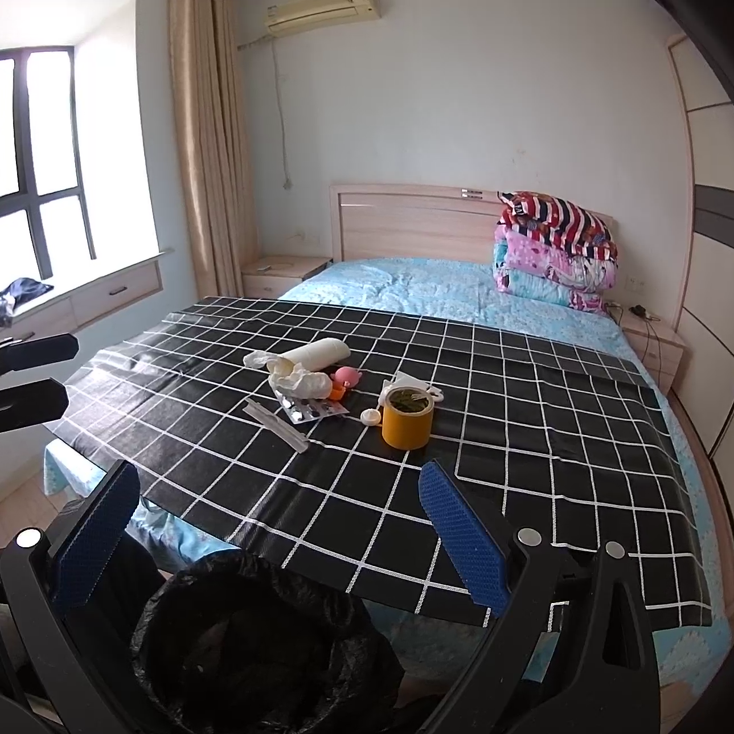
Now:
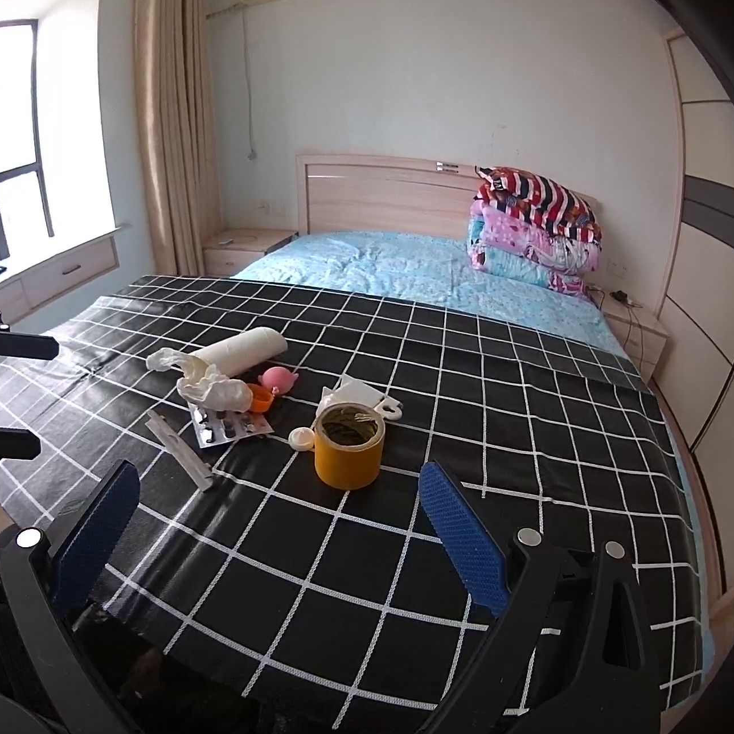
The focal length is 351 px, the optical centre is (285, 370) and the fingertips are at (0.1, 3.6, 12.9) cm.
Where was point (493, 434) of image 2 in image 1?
[513, 415]
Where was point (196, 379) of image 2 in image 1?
[286, 374]
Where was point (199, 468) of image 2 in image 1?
[295, 437]
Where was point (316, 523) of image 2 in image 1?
[388, 471]
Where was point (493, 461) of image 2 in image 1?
[514, 433]
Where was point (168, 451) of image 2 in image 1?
[266, 428]
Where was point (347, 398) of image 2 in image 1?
[403, 385]
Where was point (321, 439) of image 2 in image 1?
[389, 410]
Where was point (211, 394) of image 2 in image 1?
[301, 384]
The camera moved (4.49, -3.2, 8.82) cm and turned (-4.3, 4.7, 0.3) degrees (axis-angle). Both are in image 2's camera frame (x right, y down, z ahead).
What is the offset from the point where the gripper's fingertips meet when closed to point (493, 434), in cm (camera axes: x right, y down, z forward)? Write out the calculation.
In image 1: (513, 415)
Lens distortion: significant, but it mostly cancels in the depth
With the camera's turn undone = (513, 415) rotated by (4.3, -4.7, -0.3) degrees = (473, 386)
Parallax in y = 386 - 434 = -48 px
Pixels from centre = 386 - 370 = 16 px
Depth = (focal length · move down - pixels from centre · move ahead) / parallax = (351 · (-3.2) - 16 · 8.82) / (-48) = (-1123.2 - 141.12) / (-48) = -1264.32 / (-48) = 26.3 cm
Right of the camera ≈ 18.1 cm
Down from the camera ≈ 5.5 cm
From the fingertips = (right, down, depth) - fingertips = (18.1, 5.5, 26.3) - (0.1, 3.6, 12.9) = (18.0, 1.9, 13.4) cm
Between the fingers? no
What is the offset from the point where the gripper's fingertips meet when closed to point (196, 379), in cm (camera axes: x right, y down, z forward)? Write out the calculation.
In image 1: (286, 374)
Lens distortion: small
With the camera's turn undone = (286, 374) rotated by (4.3, -4.7, -0.3) degrees = (257, 348)
Parallax in x = 257 - 196 = 61 px
Pixels from centre = 257 - 285 = -28 px
Depth = (focal length · move right - pixels from centre · move ahead) / parallax = (351 · 4.49 - (-28) · 8.82) / 61 = (1575.99 - (-246.96)) / 61 = 1822.95 / 61 = 29.9 cm
Right of the camera = (x - centre x) · depth / focal length = (196 - 285) · 29.9 / 351 = -7.6 cm
Down from the camera = (y - centre y) · depth / focal length = (379 - 370) · 29.9 / 351 = 0.8 cm
From the fingertips = (right, down, depth) - fingertips = (-7.6, 0.8, 29.9) - (0.1, 3.6, 12.9) = (-7.7, -2.8, 17.0) cm
Between the fingers? no
